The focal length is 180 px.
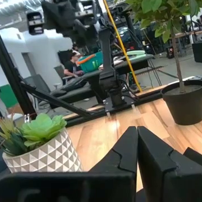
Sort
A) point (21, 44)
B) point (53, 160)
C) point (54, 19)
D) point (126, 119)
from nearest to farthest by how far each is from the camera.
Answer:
point (53, 160), point (54, 19), point (126, 119), point (21, 44)

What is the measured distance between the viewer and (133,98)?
2.541 ft

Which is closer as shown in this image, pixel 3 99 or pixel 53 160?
pixel 53 160

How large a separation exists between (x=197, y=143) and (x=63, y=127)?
0.297 m

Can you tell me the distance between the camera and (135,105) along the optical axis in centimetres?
75.9

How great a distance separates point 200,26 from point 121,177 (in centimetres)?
518.8

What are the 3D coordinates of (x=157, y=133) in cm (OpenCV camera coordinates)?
(15.7, 9.0, 49.3)

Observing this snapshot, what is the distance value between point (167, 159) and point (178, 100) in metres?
0.419

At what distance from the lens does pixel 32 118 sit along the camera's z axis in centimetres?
79.0

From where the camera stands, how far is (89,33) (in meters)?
0.558

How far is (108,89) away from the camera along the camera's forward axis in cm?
75.1

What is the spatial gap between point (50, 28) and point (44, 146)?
0.285m

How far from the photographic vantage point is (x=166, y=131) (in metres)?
0.486

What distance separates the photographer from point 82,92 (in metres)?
1.197

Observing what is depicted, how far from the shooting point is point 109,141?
549mm

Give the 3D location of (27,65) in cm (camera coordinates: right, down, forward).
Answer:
(-183.7, -89.1, 487.5)

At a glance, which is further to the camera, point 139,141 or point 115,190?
point 139,141
